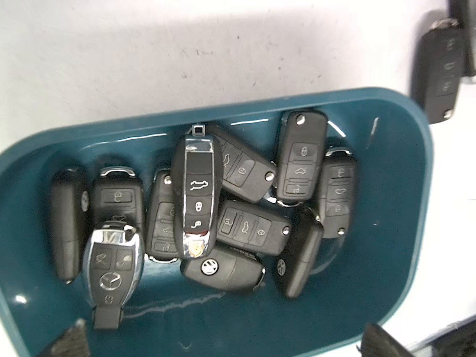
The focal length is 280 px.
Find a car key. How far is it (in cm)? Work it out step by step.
Pixel: (252, 228)
Edge pixels: (246, 249), (258, 206)
Apparent size = √((258 - 246)² + (249 - 206)²) = 45 px
Real size ≈ 3.1 cm
Depth = focal length × real size / apparent size = 280 × 3.1 / 45 = 19.3 cm
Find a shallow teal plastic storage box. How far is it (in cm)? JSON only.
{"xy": [195, 337], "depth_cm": 19.6}
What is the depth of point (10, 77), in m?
0.157
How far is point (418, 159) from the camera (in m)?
0.162
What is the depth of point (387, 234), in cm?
19.3
